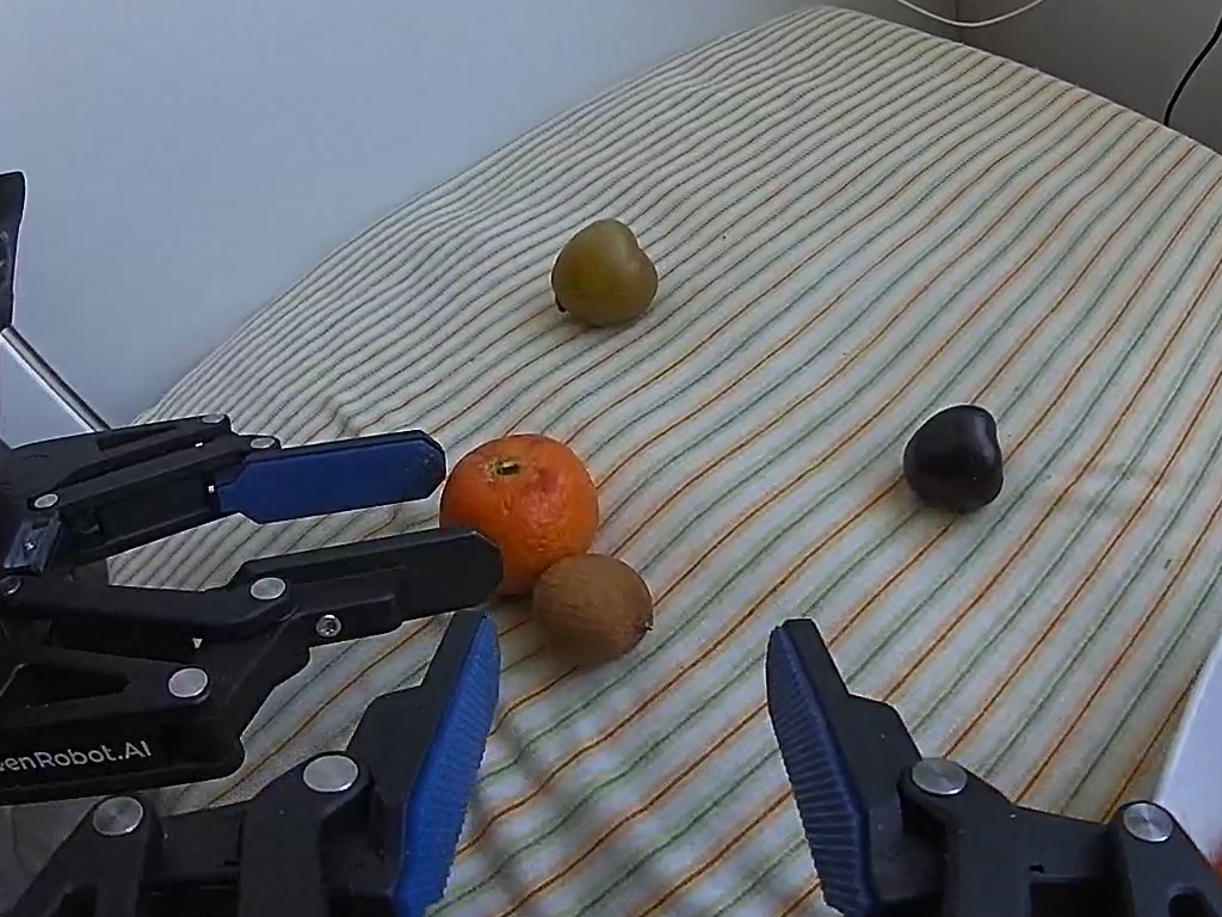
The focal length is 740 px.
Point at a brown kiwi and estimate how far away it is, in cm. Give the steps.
Pixel: (592, 609)
Endpoints: (549, 567), (631, 649)
Apparent size = √((631 - 549)² + (649 - 567)²) = 116 px
Physical size ≈ 2.5 cm
Depth = focal length · physical size / apparent size = 740 · 2.5 / 116 = 15.9 cm
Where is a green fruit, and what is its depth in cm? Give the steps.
Pixel: (604, 271)
Endpoints: (574, 237), (631, 322)
Apparent size = √((631 - 574)² + (322 - 237)²) = 102 px
Physical size ≈ 3.3 cm
Depth = focal length · physical size / apparent size = 740 · 3.3 / 102 = 23.9 cm
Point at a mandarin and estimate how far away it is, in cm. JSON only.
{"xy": [520, 508], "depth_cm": 16.4}
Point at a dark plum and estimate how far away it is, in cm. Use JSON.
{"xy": [952, 460], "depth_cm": 16.0}
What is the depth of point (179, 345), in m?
0.302
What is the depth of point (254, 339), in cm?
29.3
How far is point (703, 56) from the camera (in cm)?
34.5
